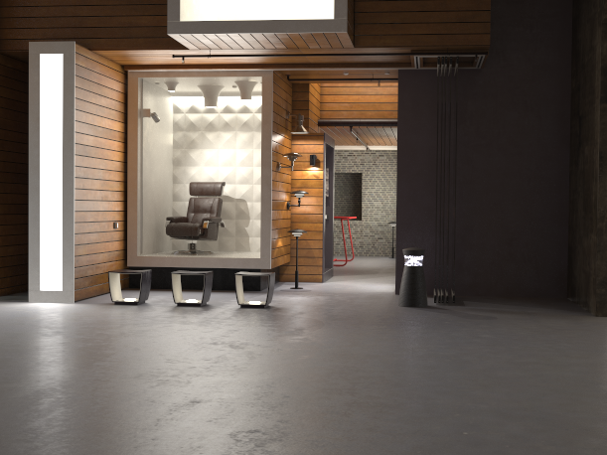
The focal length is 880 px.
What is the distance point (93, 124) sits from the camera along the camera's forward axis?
11.0 meters

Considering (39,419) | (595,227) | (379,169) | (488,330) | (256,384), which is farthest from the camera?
(379,169)

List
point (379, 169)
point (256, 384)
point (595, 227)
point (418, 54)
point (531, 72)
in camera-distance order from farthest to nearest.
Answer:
point (379, 169), point (531, 72), point (418, 54), point (595, 227), point (256, 384)

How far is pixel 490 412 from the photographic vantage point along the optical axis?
4990 mm

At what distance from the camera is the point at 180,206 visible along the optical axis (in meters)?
13.8

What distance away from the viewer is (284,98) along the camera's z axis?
42.3 ft

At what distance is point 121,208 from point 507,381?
24.3 ft

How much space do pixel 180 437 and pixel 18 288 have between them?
7880 mm

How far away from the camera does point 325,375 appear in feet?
20.0

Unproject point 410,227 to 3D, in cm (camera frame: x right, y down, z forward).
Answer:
(144, 1, 1179)

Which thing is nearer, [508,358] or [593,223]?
[508,358]

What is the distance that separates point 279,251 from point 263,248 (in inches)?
28.5

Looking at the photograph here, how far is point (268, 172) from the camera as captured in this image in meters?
11.9

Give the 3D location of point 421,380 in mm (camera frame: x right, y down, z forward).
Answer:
(797, 1035, 5904)

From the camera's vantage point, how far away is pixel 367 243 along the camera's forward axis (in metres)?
21.3

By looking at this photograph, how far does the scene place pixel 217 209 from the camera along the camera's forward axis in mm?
13176

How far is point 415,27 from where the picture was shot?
10.3 meters

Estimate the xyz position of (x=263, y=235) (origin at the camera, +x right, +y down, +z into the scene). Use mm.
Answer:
(-536, 115, 11932)

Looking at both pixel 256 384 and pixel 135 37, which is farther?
pixel 135 37

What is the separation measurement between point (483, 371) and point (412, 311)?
11.9 ft

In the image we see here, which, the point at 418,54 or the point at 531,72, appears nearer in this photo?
the point at 418,54

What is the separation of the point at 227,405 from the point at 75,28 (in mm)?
7167

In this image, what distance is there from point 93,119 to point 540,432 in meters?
7.93
